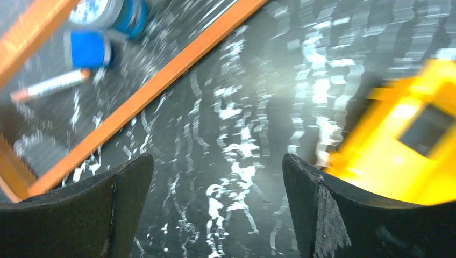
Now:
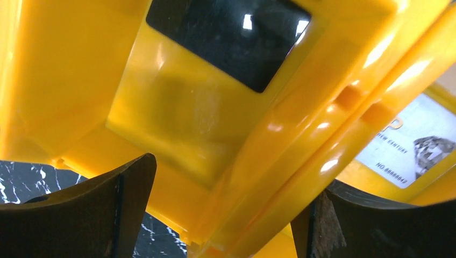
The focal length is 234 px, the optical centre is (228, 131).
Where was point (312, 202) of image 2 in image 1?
on the gripper
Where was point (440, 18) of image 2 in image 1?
out of view
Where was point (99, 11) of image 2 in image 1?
out of view
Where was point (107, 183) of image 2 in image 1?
on the gripper
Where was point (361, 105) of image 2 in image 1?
out of view
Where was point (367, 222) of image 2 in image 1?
on the gripper
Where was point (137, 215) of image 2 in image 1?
on the gripper
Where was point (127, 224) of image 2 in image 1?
on the gripper
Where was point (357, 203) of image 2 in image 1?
on the gripper
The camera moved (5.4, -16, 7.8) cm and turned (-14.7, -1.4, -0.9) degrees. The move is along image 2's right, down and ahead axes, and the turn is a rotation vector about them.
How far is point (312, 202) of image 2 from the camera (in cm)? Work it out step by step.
In image 1: it moves with the camera, so can't triangulate
Depth by eye: about 9.3 cm
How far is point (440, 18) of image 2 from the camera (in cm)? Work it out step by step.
In image 1: out of view, so can't triangulate
Depth by eye: about 6.2 cm
